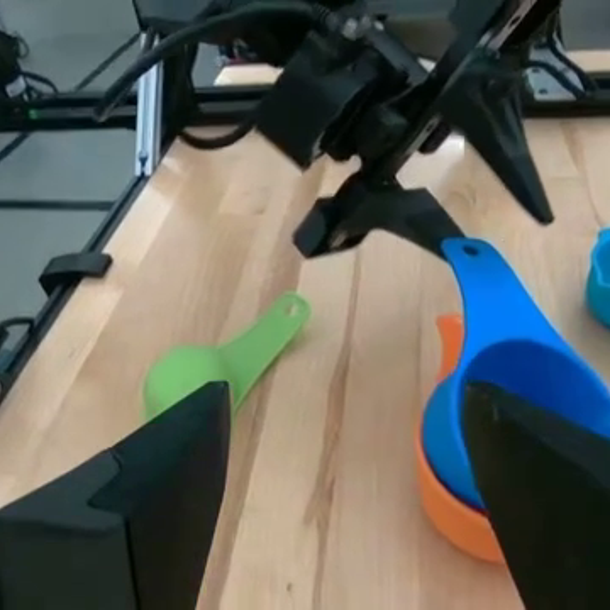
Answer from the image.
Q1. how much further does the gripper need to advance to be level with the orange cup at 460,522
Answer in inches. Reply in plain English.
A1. 3.7 inches from the fingertips.

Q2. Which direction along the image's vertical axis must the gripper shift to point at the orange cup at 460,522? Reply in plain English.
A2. Direction: down.

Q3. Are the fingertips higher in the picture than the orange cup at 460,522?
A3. Yes.

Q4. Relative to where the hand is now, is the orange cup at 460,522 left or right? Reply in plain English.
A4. Right, judging by the image.

